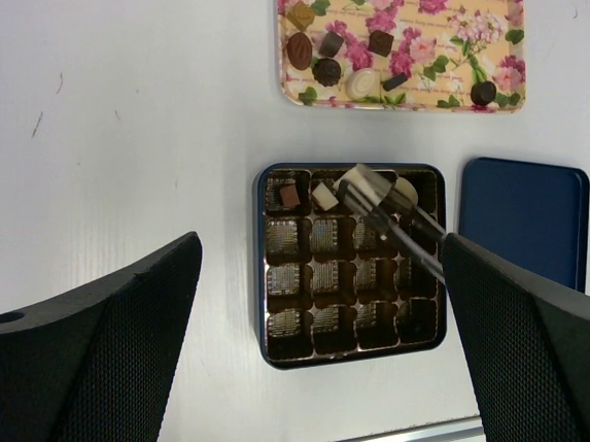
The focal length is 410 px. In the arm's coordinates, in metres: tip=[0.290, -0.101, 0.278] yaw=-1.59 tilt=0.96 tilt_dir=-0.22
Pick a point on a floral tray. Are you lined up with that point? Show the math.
Floral tray: at (454, 19)
Spot straight below the gripper: (257, 231)
Gap right in the picture ≈ 0.225 m
Gap up in the picture ≈ 0.240 m
Picture right, in the arm's axes = (cos(yaw), sin(yaw)) = (cos(-1.59), sin(-1.59)) = (-0.019, -1.000)
Picture up, in the arm's axes = (-sin(yaw), cos(yaw)) = (1.000, -0.019)
Move = gap right × picture right + gap up × picture up = 0.225 × (-0.019, -1.000) + 0.240 × (1.000, -0.019) = (0.236, -0.230) m
Target = tip + move = (0.290, -0.101) + (0.236, -0.230) = (0.526, -0.331) m
Distance to move = √(0.236² + (-0.230)²) = 0.330 m
Lined up (within 0.02 m)? 0.330 ≥ 0.02, so no
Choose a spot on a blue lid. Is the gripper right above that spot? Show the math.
Blue lid: at (522, 209)
Spot straight below the gripper: (257, 231)
Gap right in the picture ≈ 0.326 m
Gap up in the picture ≈ 0.022 m
Picture right, in the arm's axes = (cos(yaw), sin(yaw)) = (cos(-1.59), sin(-1.59)) = (-0.019, -1.000)
Picture up, in the arm's axes = (-sin(yaw), cos(yaw)) = (1.000, -0.019)
Move = gap right × picture right + gap up × picture up = 0.326 × (-0.019, -1.000) + 0.022 × (1.000, -0.019) = (0.016, -0.326) m
Target = tip + move = (0.290, -0.101) + (0.016, -0.326) = (0.306, -0.427) m
Distance to move = √(0.016² + (-0.326)²) = 0.326 m
Lined up (within 0.02 m)? 0.326 ≥ 0.02, so no
